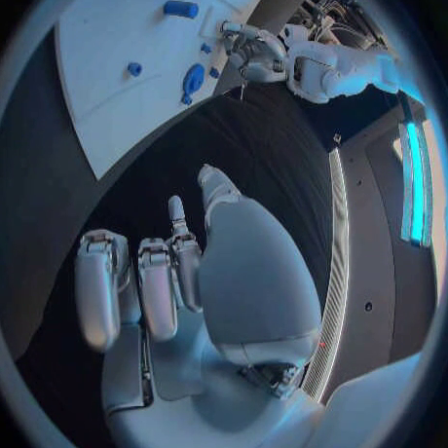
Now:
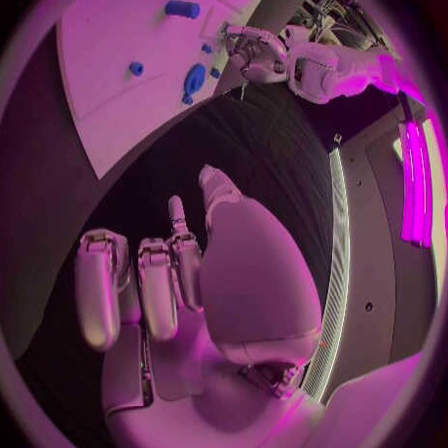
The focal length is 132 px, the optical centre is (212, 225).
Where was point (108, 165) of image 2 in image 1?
[107, 165]
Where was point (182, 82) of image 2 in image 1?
[181, 82]
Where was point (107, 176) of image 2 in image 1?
[106, 177]
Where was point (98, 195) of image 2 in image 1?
[98, 195]
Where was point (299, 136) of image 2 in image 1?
[299, 136]
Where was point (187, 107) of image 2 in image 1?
[186, 107]
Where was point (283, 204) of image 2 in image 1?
[283, 203]
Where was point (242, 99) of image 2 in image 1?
[241, 99]
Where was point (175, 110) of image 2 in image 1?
[175, 110]
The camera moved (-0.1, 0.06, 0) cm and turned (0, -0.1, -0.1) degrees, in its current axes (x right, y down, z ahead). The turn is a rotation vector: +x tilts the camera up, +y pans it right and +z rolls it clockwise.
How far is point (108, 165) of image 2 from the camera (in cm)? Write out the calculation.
Match in image 1: (107, 165)
Lens distortion: too large to triangulate
Depth ≈ 18.5 cm
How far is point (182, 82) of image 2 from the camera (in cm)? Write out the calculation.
Match in image 1: (181, 82)
Lens distortion: too large to triangulate
Depth ≈ 20.7 cm
